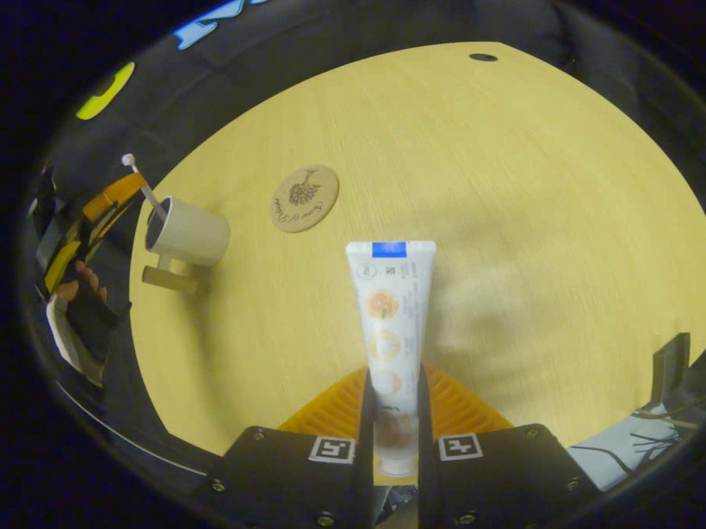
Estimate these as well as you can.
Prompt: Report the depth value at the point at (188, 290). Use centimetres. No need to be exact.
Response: 27 centimetres

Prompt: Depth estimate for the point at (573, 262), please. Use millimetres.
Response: 148 millimetres

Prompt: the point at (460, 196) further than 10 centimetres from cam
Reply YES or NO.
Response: YES

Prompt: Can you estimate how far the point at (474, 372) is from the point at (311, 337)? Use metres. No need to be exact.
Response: 0.15 metres

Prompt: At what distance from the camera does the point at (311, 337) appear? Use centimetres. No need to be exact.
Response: 23 centimetres

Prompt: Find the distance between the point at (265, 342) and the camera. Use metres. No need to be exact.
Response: 0.25 metres

